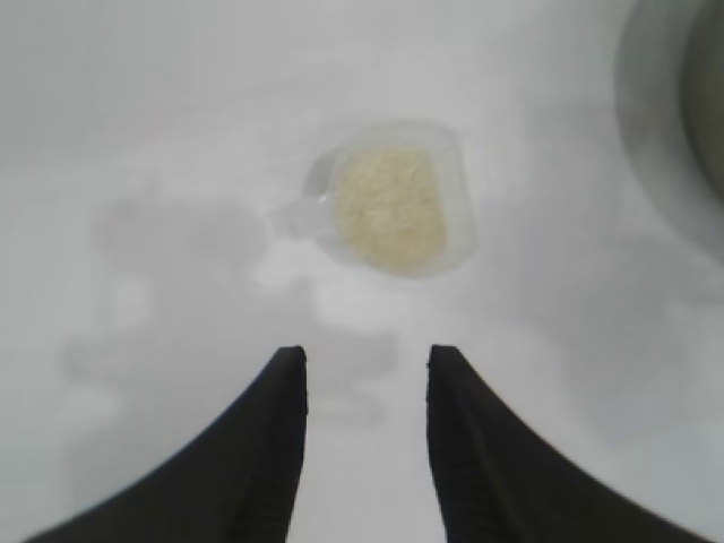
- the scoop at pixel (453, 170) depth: 33.4 centimetres
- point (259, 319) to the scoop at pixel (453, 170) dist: 13.7 centimetres
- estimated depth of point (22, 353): 29.4 centimetres
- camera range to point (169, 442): 30.3 centimetres
